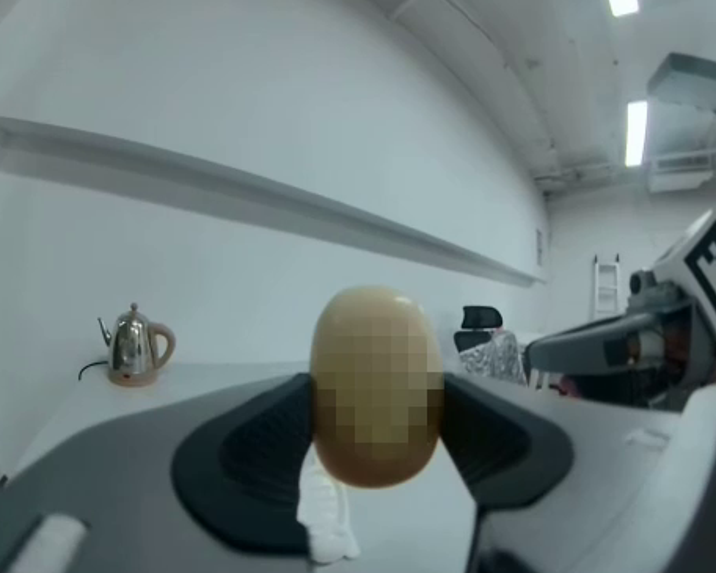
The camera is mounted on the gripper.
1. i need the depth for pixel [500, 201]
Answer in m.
~1.89 m
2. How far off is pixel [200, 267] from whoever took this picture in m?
~0.77 m
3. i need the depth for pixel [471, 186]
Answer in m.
~1.56 m
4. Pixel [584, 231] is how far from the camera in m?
~2.67 m
